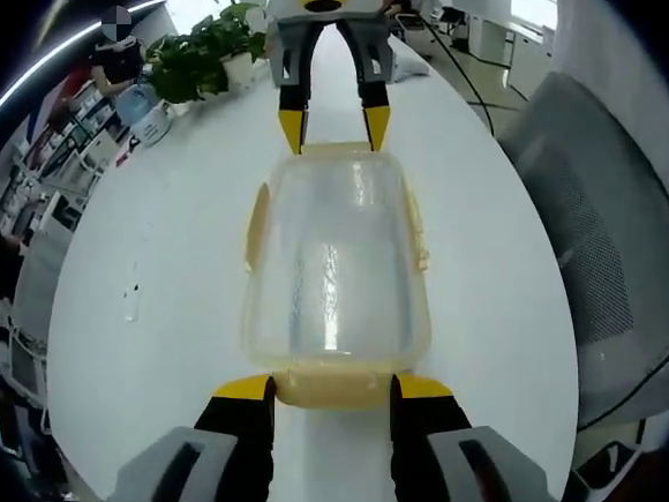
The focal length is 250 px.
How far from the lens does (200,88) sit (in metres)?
0.470

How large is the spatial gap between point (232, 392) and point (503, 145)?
17.70 inches

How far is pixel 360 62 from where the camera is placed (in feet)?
0.500

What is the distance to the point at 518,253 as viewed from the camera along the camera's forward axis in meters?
0.219

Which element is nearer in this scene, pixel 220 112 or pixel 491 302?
pixel 491 302

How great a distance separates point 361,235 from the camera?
20.2 centimetres

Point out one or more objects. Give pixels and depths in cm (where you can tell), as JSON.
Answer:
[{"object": "end latch", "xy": [330, 392], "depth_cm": 10.6}, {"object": "white table", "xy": [151, 271], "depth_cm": 30.0}, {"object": "potted plant", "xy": [203, 53]}, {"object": "clear plastic container", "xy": [330, 260]}, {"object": "grey mesh chair", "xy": [613, 247]}]

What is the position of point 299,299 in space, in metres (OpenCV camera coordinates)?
(-0.028, 0.039, 0.192)

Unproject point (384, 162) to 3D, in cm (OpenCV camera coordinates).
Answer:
(4.5, -8.0, 20.7)

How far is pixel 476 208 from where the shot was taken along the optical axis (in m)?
0.254

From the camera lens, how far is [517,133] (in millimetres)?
271

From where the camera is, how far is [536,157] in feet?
0.831

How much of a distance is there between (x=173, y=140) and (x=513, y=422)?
847 mm

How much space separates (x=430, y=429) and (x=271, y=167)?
360mm

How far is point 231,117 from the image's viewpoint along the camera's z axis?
1.543ft

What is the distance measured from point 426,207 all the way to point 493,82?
2.930m

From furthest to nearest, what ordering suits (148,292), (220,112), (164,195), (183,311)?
(220,112)
(164,195)
(148,292)
(183,311)
